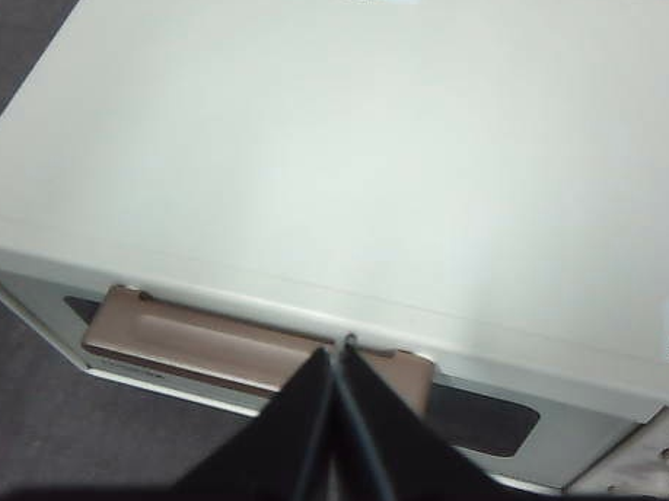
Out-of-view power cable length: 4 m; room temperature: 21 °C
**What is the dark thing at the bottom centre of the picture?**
The gripper's dark fingers

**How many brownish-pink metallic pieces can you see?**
There is one brownish-pink metallic piece.

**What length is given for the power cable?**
The power cable's length is given as 4 m.

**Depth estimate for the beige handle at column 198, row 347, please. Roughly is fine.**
Roughly 249 mm.

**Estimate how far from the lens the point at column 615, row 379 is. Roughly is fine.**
It's roughly 221 mm from the lens.

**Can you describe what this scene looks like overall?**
A large, plain white panel fills most of the view, with a brownish-pink metallic piece tucked beneath its front edge. Dark gripper fingers reach in from the bottom, and a dark grey surface shows at the left and below.

